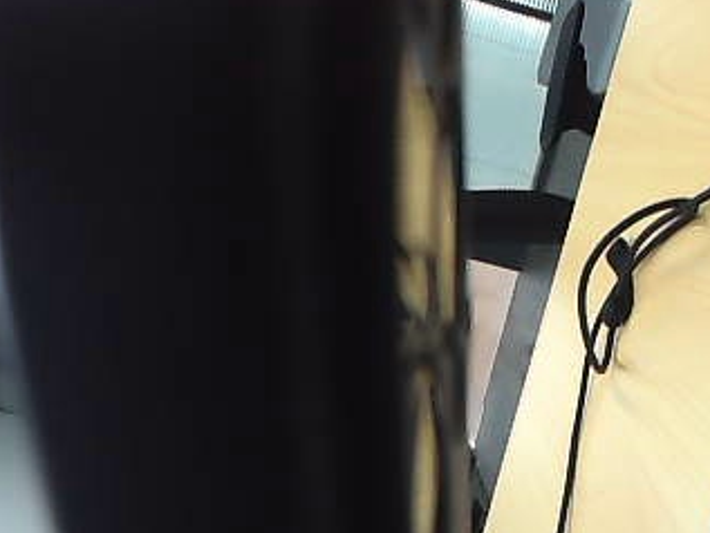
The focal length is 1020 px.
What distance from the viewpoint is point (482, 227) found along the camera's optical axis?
158.4cm

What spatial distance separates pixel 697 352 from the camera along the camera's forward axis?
35.9 cm

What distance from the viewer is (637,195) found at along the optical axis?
489 mm

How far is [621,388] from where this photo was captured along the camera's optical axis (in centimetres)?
43.9

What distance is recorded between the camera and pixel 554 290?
617 mm

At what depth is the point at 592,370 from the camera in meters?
0.494

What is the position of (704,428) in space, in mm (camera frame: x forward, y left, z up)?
(336, -120, -56)

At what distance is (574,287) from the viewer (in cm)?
57.0

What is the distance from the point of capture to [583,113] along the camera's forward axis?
1.635 meters

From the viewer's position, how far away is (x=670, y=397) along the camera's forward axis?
14.75 inches
